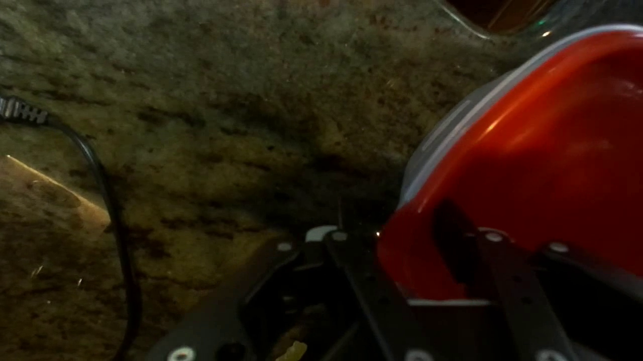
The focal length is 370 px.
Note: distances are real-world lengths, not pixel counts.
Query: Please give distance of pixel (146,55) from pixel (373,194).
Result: ~6.4 in
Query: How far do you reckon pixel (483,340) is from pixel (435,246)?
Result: ~3.4 in
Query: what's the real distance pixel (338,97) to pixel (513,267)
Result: ~6.0 in
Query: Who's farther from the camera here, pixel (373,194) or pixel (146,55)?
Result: pixel (373,194)
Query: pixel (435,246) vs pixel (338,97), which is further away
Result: pixel (338,97)
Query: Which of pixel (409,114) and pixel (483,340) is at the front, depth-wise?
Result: pixel (483,340)
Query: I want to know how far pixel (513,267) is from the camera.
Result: ~4.0 in
